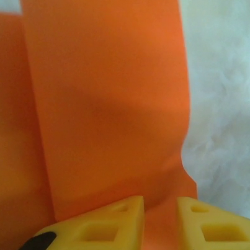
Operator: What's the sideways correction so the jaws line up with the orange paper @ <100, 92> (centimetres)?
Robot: 1.9 centimetres to the left.
